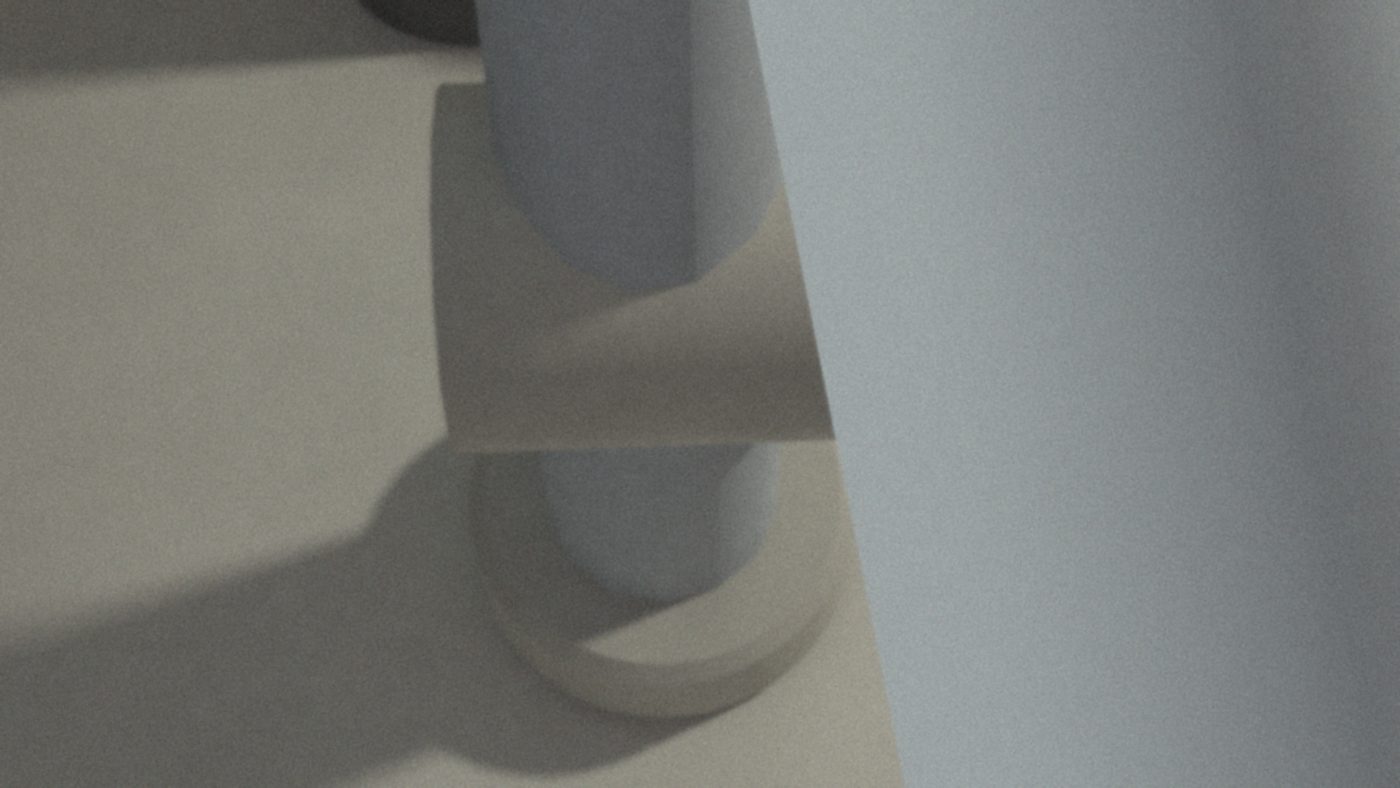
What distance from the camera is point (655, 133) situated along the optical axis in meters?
0.392

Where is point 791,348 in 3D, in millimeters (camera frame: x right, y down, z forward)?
(17, -8, 428)

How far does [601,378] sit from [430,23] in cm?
25.2

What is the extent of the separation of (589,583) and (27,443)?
16.3 centimetres

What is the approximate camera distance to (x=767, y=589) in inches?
22.11

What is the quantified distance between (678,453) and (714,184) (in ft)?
0.287

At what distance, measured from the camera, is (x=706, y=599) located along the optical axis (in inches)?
22.07

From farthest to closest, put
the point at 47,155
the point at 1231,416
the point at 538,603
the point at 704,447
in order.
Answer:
the point at 47,155
the point at 538,603
the point at 704,447
the point at 1231,416

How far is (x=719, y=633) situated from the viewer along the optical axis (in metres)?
0.557

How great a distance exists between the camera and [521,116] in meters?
0.401

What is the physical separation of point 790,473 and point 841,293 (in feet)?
1.331

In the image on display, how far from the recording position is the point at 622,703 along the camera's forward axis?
574mm

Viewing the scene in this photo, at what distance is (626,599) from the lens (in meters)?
0.561

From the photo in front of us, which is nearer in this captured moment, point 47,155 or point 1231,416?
point 1231,416

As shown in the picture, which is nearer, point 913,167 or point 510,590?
point 913,167

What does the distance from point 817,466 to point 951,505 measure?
16.24 inches

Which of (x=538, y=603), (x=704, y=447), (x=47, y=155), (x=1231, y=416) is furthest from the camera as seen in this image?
(x=47, y=155)

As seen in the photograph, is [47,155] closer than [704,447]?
No

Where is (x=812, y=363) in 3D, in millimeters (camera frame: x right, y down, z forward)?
(21, -6, 430)

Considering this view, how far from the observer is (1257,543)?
15.2cm

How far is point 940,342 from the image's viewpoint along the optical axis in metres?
0.160

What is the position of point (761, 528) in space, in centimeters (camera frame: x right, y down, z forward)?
(1.5, 3.2, 55.5)

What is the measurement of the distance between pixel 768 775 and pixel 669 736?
0.026 m
